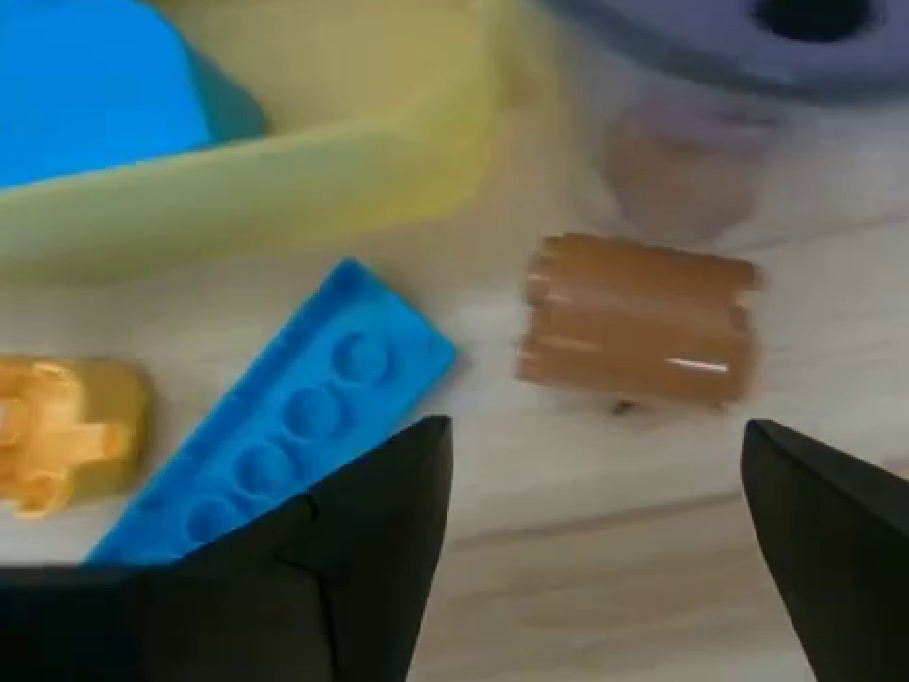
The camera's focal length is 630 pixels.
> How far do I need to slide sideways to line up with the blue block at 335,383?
left 55 millimeters
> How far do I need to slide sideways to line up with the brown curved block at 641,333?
right 8 millimeters
